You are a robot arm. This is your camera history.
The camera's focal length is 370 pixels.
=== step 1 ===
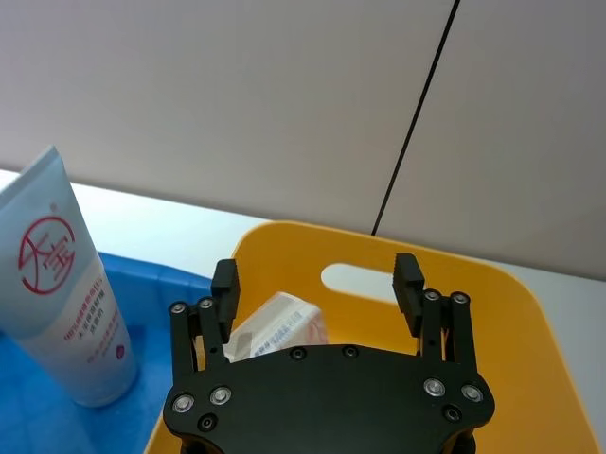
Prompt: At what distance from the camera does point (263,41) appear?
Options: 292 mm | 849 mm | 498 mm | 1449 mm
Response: 292 mm

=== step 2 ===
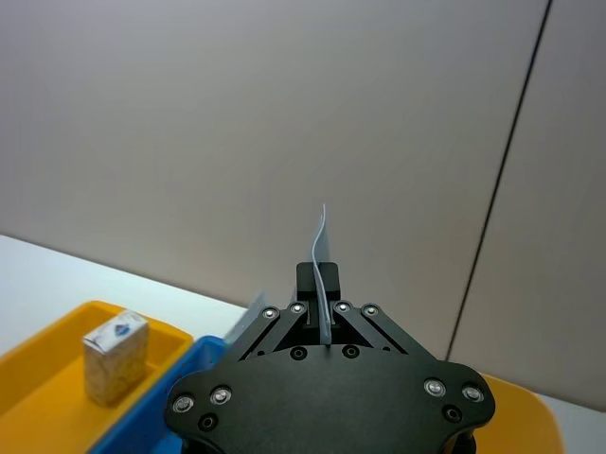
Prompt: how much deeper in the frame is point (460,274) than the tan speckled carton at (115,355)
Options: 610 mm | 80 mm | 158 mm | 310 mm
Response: 80 mm

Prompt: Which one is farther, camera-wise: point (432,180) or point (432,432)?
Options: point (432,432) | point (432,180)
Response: point (432,180)

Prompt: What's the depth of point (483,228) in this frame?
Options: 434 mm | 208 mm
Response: 434 mm

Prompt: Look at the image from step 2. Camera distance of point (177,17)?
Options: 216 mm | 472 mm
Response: 472 mm

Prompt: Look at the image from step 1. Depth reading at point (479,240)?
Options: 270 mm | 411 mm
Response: 411 mm

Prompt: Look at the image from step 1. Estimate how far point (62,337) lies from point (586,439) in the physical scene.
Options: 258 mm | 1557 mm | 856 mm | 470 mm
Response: 258 mm

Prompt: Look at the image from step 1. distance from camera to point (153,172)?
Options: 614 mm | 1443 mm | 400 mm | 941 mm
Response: 400 mm

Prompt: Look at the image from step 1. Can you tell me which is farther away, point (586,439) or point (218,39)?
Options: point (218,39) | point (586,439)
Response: point (218,39)

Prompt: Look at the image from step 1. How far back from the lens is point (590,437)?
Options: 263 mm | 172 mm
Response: 172 mm

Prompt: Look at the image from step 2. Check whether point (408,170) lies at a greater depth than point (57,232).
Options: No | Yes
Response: No

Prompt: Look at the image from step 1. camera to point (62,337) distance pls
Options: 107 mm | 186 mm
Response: 186 mm

